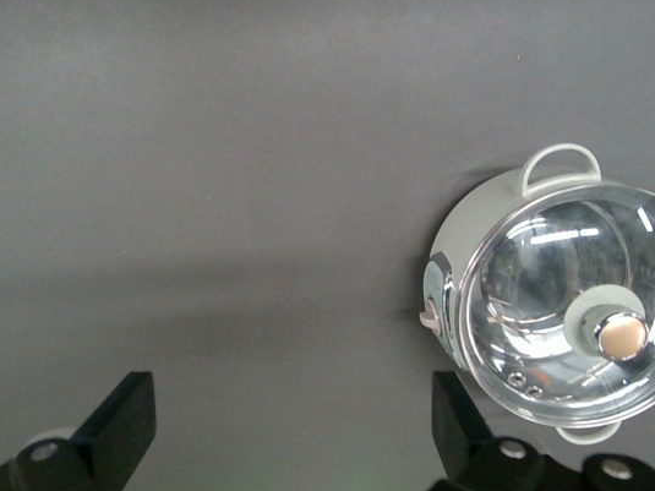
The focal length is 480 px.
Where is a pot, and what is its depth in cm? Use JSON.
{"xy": [534, 292], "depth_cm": 53.5}
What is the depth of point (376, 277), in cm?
57.6
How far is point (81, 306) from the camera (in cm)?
58.9
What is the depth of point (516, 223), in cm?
42.8
